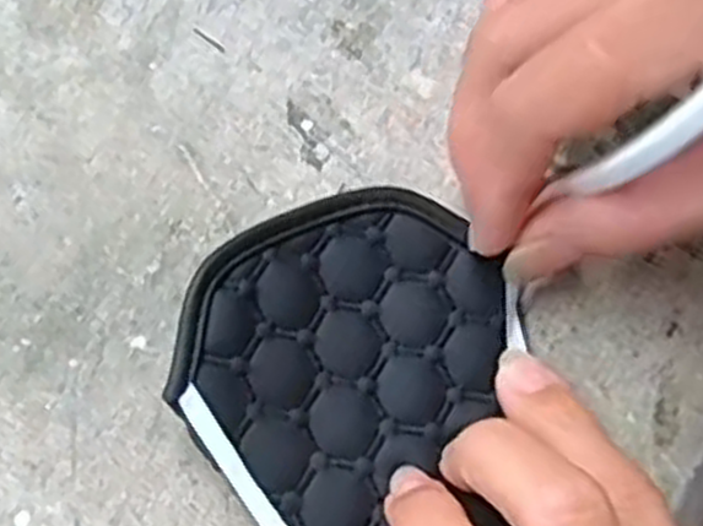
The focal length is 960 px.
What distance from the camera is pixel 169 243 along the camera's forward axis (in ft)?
0.782

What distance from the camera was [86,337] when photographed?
0.226 metres

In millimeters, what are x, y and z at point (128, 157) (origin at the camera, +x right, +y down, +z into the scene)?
(-58, -27, 243)

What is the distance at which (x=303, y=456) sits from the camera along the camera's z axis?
0.734 ft

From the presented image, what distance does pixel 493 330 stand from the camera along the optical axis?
244 millimetres

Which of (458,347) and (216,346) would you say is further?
(458,347)

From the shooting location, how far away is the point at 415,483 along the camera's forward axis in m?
0.219

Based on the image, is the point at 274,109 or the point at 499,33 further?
the point at 274,109

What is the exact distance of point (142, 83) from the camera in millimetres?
251

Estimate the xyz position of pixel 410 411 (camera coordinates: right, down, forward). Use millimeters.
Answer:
(13, 34, 235)

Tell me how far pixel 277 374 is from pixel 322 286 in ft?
0.081

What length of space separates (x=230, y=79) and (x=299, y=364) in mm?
81

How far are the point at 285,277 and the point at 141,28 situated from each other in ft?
0.275

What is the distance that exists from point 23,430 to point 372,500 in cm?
8.1

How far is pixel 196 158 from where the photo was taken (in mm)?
247

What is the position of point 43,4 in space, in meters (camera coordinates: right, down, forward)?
(-0.085, -0.071, 0.252)

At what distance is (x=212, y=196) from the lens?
0.244m

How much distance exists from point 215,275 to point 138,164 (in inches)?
1.63

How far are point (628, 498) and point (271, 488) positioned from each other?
2.90 inches

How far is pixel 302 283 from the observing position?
23.4cm
